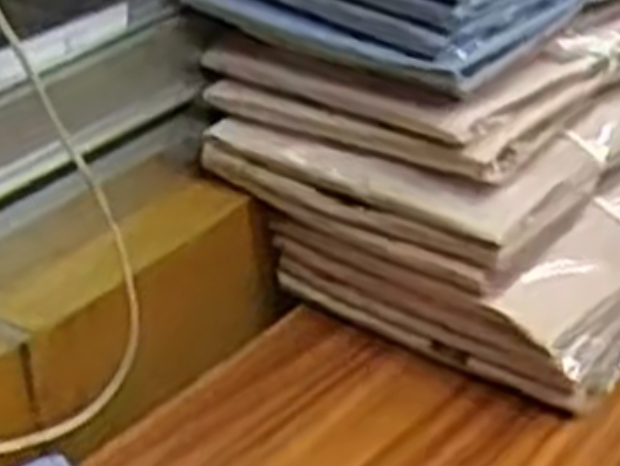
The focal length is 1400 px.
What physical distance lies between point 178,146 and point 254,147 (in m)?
0.049

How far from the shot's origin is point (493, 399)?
0.797 meters

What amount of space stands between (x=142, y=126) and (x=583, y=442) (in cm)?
32.0

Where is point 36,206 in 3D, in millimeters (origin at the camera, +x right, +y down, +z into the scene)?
(-139, -14, 740)

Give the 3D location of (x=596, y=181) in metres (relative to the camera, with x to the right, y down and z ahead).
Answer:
(0.169, -0.030, 0.822)

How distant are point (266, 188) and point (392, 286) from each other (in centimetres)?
9.6

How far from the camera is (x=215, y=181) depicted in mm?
871

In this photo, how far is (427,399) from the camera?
79.8 centimetres

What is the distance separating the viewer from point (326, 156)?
0.802 m

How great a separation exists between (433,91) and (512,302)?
121 mm

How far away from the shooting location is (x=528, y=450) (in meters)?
0.754

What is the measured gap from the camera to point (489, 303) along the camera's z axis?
2.474ft

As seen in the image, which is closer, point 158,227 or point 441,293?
point 441,293

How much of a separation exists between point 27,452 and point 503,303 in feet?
0.834

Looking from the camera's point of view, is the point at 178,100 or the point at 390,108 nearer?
the point at 390,108

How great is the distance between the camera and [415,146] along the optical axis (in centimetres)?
76.6

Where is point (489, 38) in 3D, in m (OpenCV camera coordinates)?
(0.095, -0.103, 0.737)

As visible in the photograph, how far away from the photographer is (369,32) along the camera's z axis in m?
0.761

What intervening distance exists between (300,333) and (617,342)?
0.607ft

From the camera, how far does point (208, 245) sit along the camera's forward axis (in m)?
0.809
